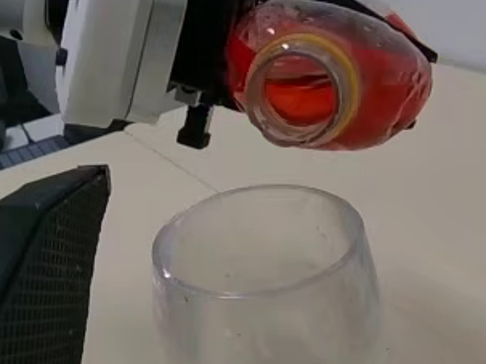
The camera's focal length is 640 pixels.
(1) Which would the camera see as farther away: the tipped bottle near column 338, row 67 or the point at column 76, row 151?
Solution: The point at column 76, row 151
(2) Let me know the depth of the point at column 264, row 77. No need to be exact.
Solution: 7 inches
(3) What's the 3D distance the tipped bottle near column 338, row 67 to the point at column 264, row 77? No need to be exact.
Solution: 1 inch
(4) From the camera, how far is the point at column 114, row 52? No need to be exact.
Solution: 7 inches
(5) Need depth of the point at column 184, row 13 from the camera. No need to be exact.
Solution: 8 inches
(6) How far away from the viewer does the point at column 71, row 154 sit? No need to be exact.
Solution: 28 inches
